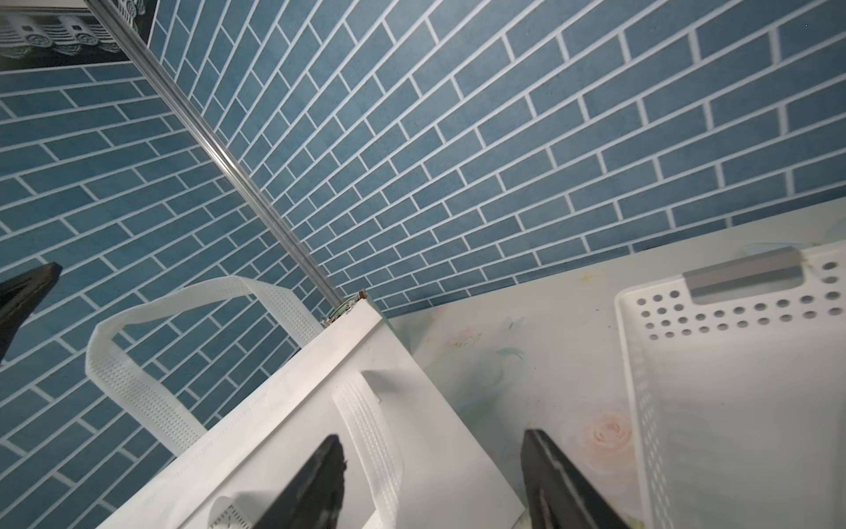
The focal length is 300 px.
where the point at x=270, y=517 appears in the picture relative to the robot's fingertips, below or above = below
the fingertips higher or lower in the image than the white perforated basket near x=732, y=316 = lower
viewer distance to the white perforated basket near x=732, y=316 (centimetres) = 30
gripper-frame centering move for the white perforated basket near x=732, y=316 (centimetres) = right by 31 / down by 8
